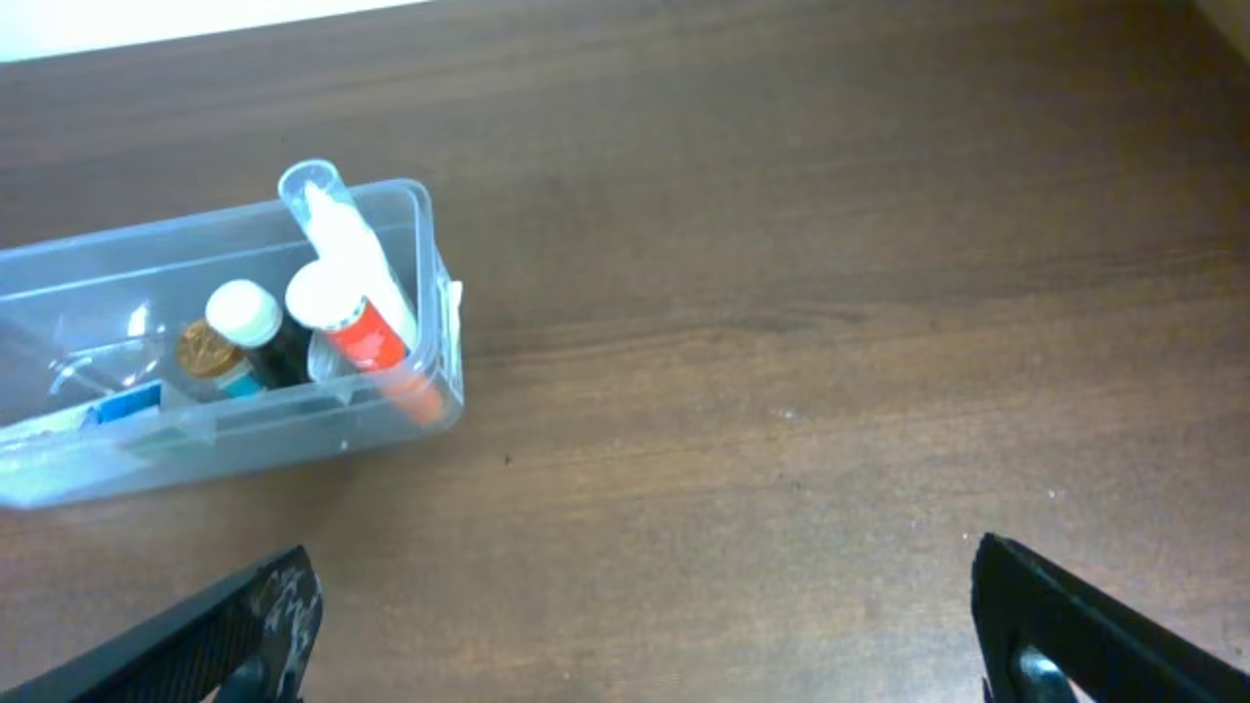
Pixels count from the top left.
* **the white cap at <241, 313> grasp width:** 1.3 in.
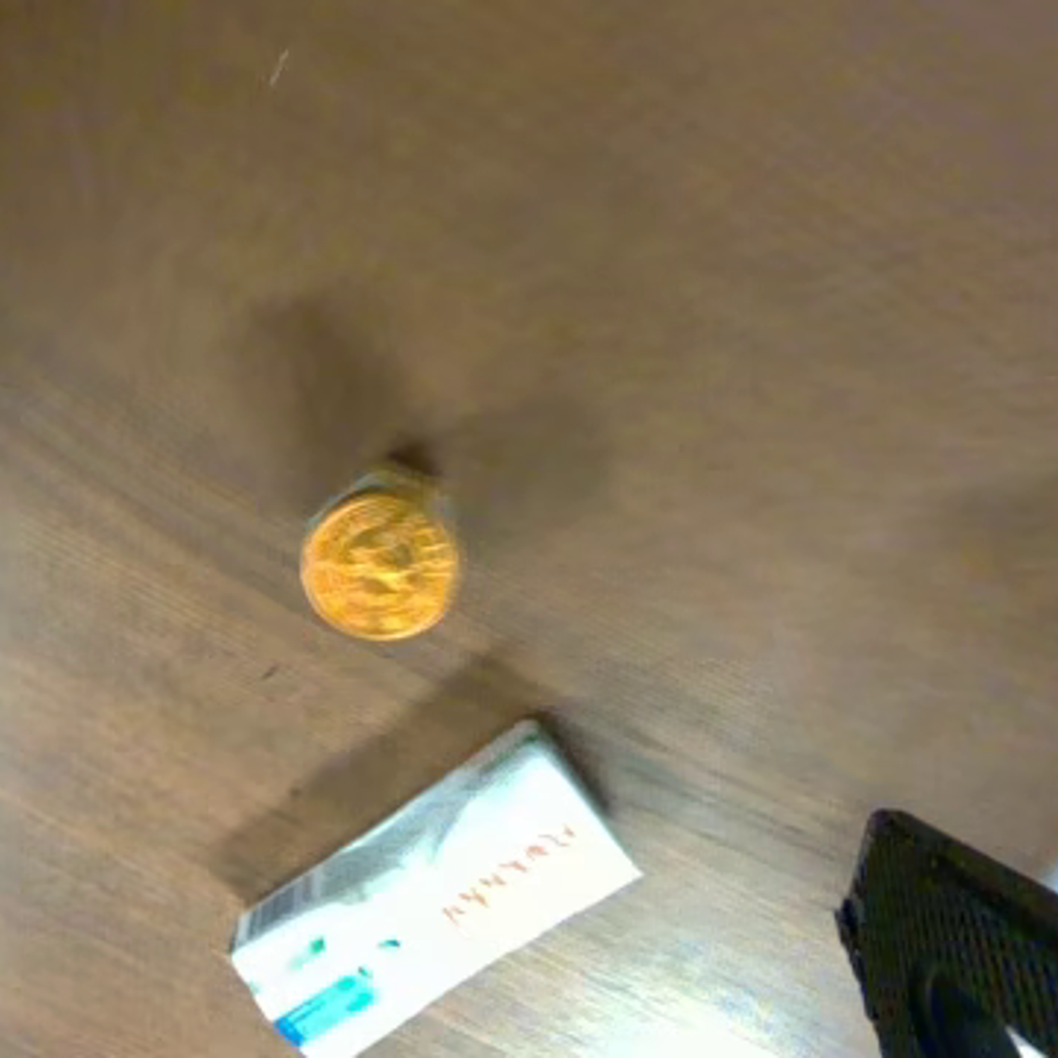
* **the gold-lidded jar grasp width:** 1.6 in.
